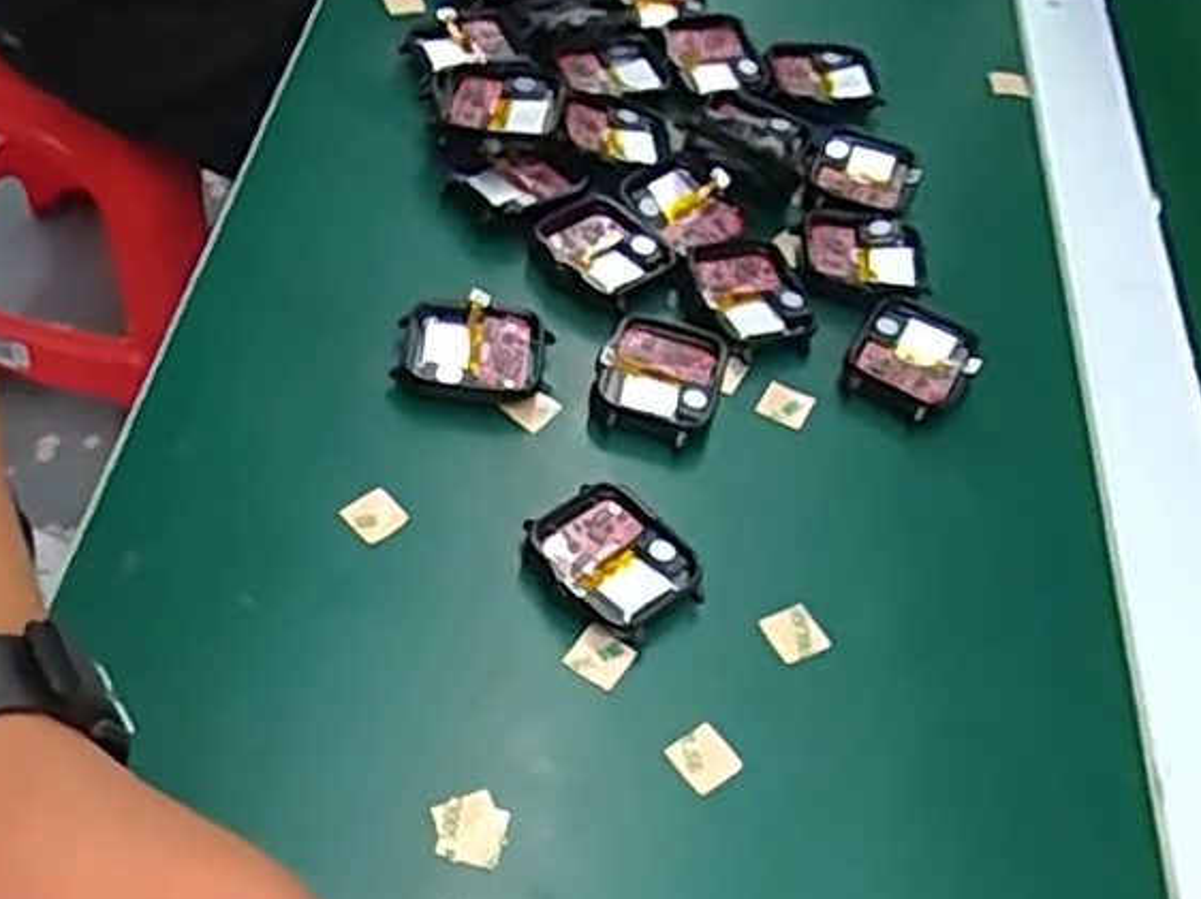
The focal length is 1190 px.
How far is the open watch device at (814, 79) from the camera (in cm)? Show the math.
Edge pixels: (766, 73), (876, 77)
Real size ≈ 4.4 cm
Apparent size = √((876 - 766)² + (77 - 73)²) = 110 px
Depth = focal length × real size / apparent size = 1190 × 4.4 / 110 = 47.6 cm
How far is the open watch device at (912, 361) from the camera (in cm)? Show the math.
Edge pixels: (856, 333), (968, 391)
Real size ≈ 4.1 cm
Apparent size = √((968 - 856)² + (391 - 333)²) = 126 px
Depth = focal length × real size / apparent size = 1190 × 4.1 / 126 = 38.7 cm
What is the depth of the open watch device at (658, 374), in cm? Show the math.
Edge pixels: (596, 361), (718, 399)
Real size ≈ 4.1 cm
Apparent size = √((718 - 596)² + (399 - 361)²) = 128 px
Depth = focal length × real size / apparent size = 1190 × 4.1 / 128 = 38.1 cm
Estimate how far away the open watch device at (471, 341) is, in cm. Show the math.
Edge pixels: (399, 339), (552, 339)
Real size ≈ 4.8 cm
Apparent size = 552 - 399 = 153 px
Depth = focal length × real size / apparent size = 1190 × 4.8 / 153 = 37.3 cm
